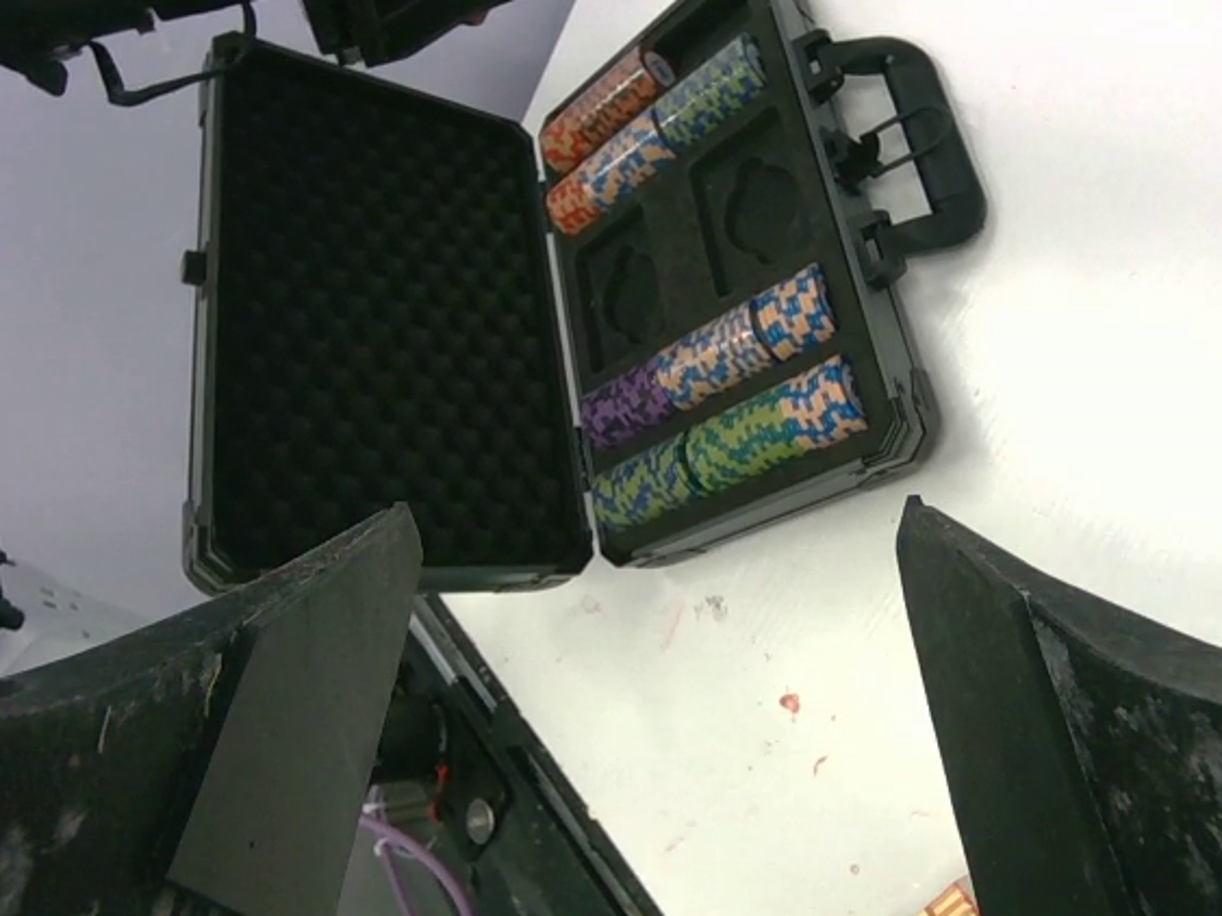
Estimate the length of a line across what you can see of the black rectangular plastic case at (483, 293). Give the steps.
Real span ≈ 40.0 cm
Endpoints: (196, 346), (985, 203)
Span in the image = sqrt((985 - 196)^2 + (346 - 203)^2) = 802 px
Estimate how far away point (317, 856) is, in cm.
10.8
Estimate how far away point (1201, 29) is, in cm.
38.0
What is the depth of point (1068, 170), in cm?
41.0
